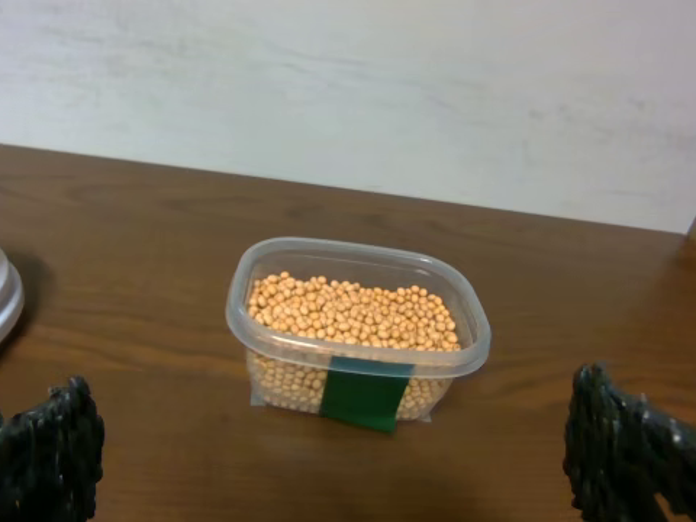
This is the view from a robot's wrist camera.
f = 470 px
- am i right that the spot at 579,206 is further from camera than the spot at 331,286
True or false?
- True
- am i right that the spot at 400,121 is further from camera than the spot at 519,371
True or false?
- True
- am i right that the spot at 553,157 is further from camera than the spot at 138,187
True or false?
- True
